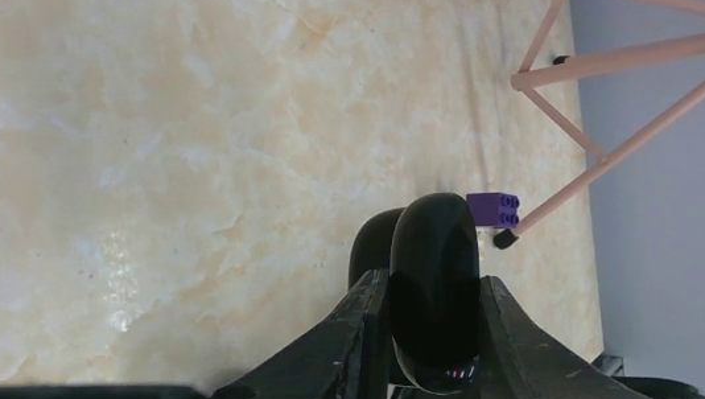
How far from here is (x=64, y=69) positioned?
339 millimetres

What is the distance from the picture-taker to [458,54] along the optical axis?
2.037 feet

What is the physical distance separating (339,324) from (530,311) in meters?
0.650

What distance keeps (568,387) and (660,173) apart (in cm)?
87.5

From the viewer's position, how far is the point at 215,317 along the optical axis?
0.394m

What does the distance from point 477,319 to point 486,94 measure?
1.819 feet

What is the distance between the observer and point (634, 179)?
85.4 cm

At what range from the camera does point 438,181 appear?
0.580 metres

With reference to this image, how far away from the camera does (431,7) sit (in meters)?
0.588

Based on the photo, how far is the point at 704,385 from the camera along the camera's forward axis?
819 millimetres

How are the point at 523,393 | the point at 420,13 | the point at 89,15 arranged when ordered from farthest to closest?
the point at 420,13 > the point at 89,15 > the point at 523,393

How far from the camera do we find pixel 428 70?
57.9 cm

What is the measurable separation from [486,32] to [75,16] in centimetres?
45.6

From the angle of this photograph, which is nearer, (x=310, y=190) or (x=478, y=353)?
(x=478, y=353)

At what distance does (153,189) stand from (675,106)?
465mm

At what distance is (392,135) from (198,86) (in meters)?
0.196

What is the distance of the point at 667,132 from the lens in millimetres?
811

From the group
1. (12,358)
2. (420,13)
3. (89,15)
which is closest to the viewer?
(12,358)

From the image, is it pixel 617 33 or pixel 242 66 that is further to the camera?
pixel 617 33

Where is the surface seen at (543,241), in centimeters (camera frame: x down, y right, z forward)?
(5.6, 25.7, 73.9)

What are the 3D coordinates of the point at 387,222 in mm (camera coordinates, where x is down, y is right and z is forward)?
(7, 11, 170)

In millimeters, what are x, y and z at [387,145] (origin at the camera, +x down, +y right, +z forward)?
(-49, 34, 527)

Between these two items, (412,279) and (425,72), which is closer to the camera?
(412,279)
